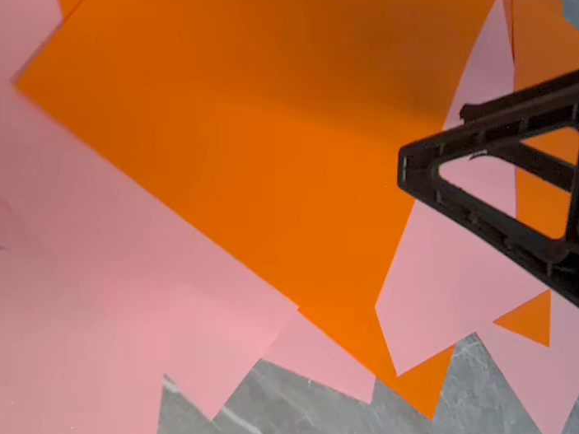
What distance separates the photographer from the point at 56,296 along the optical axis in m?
0.232

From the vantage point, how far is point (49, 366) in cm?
22.3

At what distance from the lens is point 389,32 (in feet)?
1.266

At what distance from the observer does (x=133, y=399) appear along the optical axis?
23.7 centimetres

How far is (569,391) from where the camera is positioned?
400 mm

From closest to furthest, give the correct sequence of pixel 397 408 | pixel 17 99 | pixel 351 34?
pixel 17 99 → pixel 397 408 → pixel 351 34

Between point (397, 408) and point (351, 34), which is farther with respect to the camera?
point (351, 34)

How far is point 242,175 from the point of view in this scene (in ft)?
0.973

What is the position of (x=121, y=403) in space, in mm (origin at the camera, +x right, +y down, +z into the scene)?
(-74, 77, 233)

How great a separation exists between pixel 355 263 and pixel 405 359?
62mm

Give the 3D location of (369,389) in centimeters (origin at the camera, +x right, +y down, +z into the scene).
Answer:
(4.5, 9.3, 30.5)

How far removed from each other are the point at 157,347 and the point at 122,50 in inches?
5.31

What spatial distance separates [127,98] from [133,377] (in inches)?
4.88

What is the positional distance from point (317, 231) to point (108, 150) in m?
0.118

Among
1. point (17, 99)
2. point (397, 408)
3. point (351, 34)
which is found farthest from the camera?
point (351, 34)

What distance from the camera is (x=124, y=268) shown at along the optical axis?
9.85 inches

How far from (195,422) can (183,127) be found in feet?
0.447

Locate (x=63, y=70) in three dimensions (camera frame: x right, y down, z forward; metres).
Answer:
(-0.103, -0.060, 0.260)

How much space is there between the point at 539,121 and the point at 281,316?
0.504 feet

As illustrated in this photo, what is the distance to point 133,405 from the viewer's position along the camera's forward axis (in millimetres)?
236

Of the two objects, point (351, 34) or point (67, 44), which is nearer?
point (67, 44)

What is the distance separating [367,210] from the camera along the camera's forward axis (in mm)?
337
